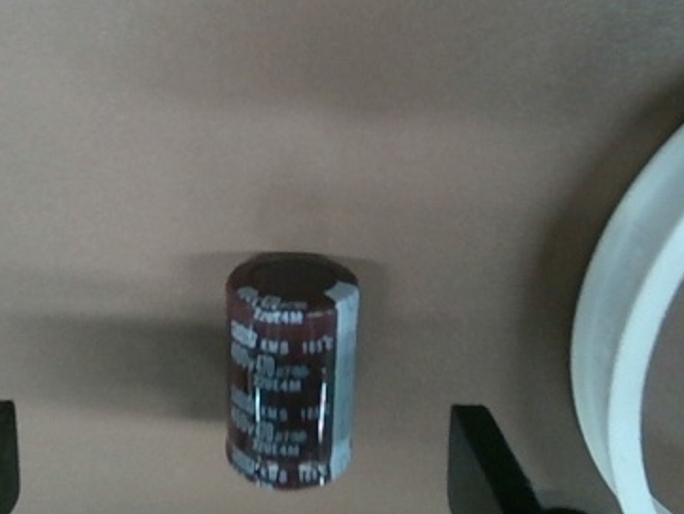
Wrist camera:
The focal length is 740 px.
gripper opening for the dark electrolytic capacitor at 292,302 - 0.03 meters
